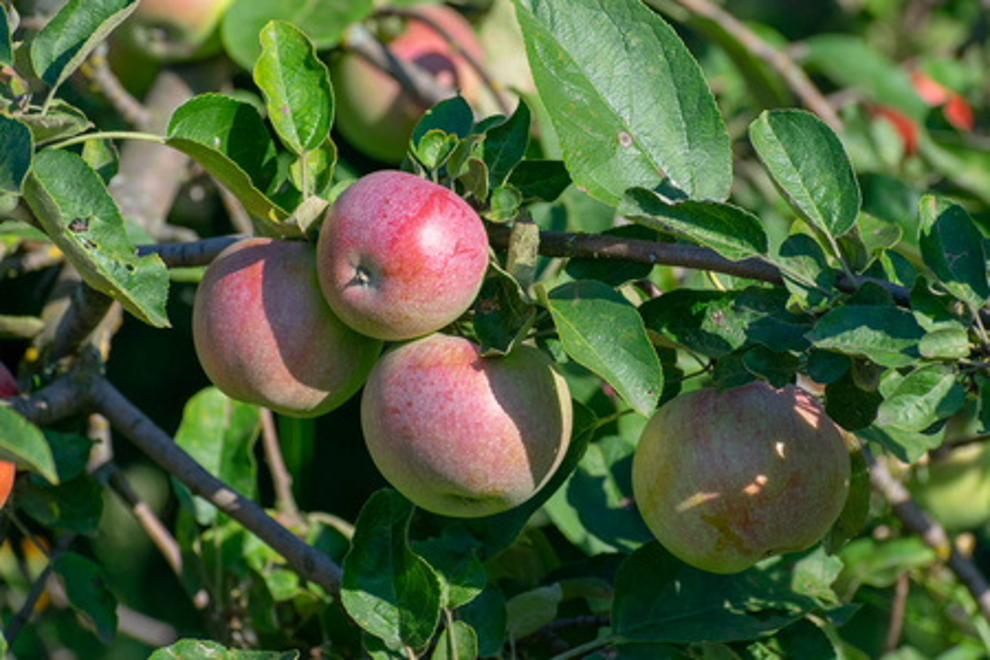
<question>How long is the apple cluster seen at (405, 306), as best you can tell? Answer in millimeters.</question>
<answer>About 128 mm, I think.</answer>
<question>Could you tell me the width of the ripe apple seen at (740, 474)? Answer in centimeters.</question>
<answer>It's about 7.5 cm across.</answer>
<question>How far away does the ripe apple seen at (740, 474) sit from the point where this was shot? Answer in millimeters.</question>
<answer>Roughly 589 mm from the viewpoint.</answer>
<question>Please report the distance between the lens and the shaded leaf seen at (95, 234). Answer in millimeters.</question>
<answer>The depth is 549 mm.</answer>
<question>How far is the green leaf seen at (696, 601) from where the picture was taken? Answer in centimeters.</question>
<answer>Looks like 67.2 cm.</answer>
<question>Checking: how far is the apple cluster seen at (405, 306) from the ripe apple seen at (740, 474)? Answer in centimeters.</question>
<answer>Close to 13.0 cm.</answer>
